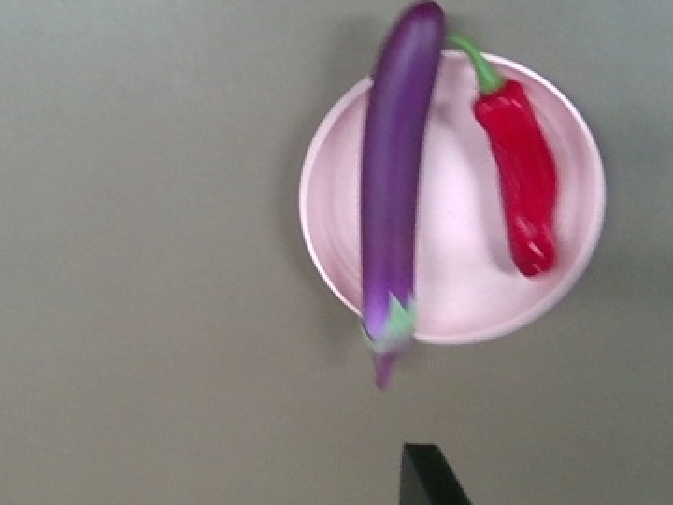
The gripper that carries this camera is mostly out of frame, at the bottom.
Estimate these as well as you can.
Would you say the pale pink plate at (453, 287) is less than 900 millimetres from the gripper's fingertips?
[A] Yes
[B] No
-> A
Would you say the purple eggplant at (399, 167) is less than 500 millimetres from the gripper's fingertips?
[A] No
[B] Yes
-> B
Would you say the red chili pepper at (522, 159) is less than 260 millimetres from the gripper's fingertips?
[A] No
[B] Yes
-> A
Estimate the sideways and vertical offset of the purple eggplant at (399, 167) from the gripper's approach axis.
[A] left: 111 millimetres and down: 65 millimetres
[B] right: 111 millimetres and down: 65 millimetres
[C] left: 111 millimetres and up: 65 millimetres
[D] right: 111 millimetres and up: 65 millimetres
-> D
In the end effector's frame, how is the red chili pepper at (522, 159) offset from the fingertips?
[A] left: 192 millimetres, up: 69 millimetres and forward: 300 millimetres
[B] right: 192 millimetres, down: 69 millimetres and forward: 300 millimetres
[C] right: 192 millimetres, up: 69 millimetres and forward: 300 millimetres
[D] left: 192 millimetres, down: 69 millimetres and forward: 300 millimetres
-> C
